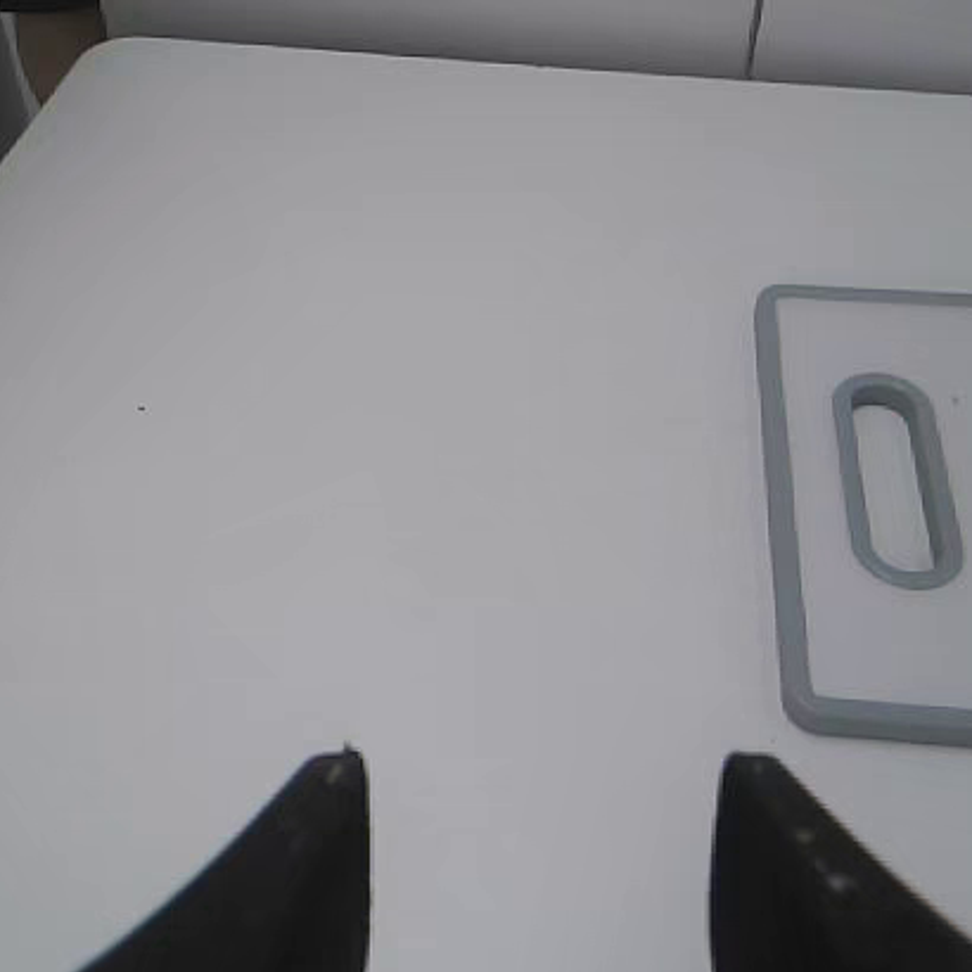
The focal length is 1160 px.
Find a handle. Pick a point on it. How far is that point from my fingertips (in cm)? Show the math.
Where the fingertips would meet: pixel (539, 848), depth ≈ 12.0 cm
Handle: pixel (873, 389), depth ≈ 48.6 cm
Ahead = object depth - fingertip depth = 48.6 - 12.0 = 36.6 cm
Right of the fingertips ≈ 14.6 cm
Down from the fingertips ≈ -9.2 cm
Distance = √(ahead² + right² + down²) = √(36.6² + 14.6² + (-9.2)²) = 40.5 cm
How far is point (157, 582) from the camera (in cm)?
42.8
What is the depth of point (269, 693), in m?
0.398
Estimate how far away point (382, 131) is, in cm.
62.3
